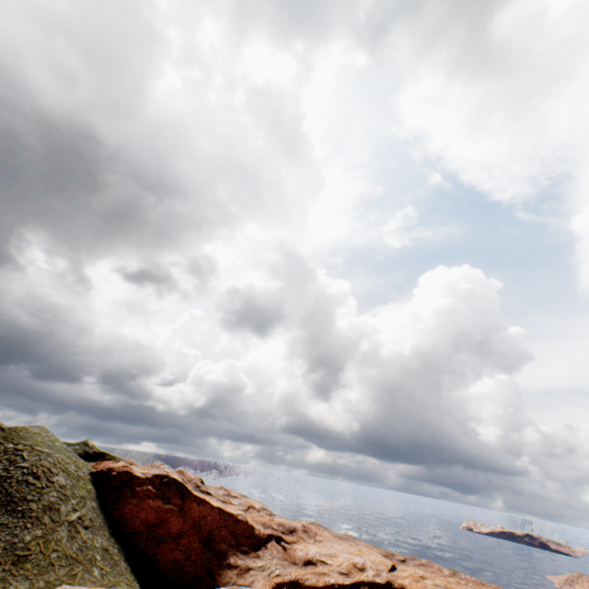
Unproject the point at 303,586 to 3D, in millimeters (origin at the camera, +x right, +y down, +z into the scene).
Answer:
(1020, 34075, 34344)

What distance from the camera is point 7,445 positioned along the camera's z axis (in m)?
31.7

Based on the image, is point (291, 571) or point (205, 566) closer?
point (205, 566)

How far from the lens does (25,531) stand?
2506cm

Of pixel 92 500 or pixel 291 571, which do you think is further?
pixel 291 571

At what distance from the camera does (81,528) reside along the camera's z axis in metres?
29.1

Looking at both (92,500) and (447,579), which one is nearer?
(92,500)

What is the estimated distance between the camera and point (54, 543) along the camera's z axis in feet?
84.4

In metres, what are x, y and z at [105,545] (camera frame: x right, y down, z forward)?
(-19.12, 25.35, 29.77)

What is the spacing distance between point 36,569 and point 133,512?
41.4 ft

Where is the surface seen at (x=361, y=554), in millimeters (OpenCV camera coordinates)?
(10769, 41961, 47531)

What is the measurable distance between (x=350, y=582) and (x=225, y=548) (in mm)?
15836

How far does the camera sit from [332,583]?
115 ft

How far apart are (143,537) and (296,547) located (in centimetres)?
2272

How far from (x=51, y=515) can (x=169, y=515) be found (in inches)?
514

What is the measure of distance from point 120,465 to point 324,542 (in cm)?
3519

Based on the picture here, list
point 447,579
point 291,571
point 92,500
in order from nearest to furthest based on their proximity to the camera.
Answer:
point 92,500 → point 291,571 → point 447,579

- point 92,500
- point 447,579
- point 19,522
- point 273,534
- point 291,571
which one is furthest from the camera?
point 447,579

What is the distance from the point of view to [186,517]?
36.5m

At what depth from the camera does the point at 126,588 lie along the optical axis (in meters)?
27.1

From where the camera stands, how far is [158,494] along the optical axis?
1481 inches

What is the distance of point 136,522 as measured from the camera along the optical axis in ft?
114

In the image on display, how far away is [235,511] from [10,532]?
81.8ft
